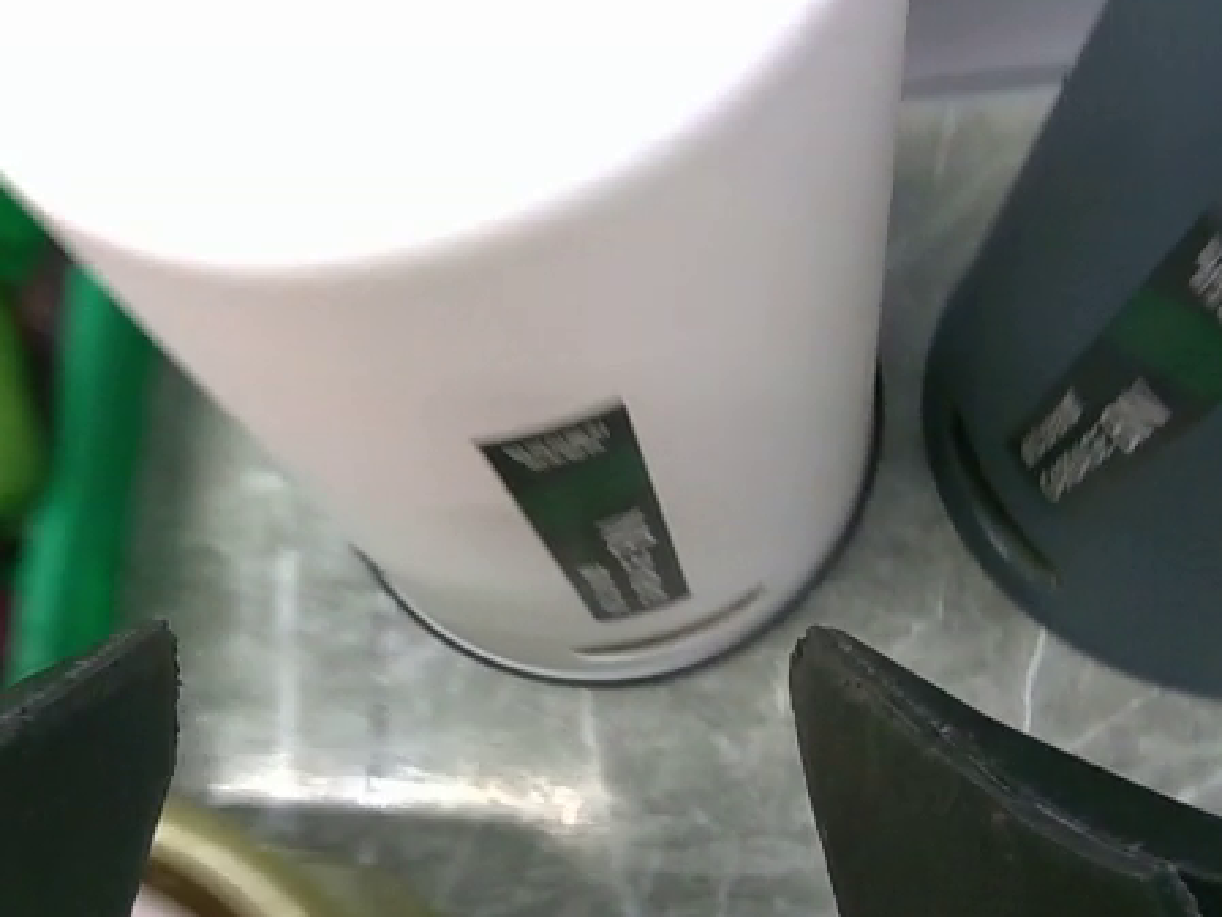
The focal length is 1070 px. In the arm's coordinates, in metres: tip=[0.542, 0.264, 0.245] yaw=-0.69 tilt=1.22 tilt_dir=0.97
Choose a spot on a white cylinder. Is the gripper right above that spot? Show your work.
White cylinder: at (450, 199)
Where the gripper would land: (671, 786)
Offset right in the image ≈ 0.003 m
Offset up in the image ≈ 0.051 m
Image right, in the arm's axes = (cos(yaw), sin(yaw)) = (cos(-0.69), sin(-0.69)) = (0.771, -0.637)
Image up, in the arm's axes = (-sin(yaw), cos(yaw)) = (0.637, 0.771)
Move = offset right · image right + offset up · image up = 0.003 · (0.771, -0.637) + 0.051 · (0.637, 0.771) = (0.035, 0.037) m
Goal = tip + move = (0.542, 0.264) + (0.035, 0.037) = (0.577, 0.301) m
Length of the move = √(0.035² + 0.037²) = 0.051 m
Lined up (within 0.02 m)? 0.051 ≥ 0.02, so no
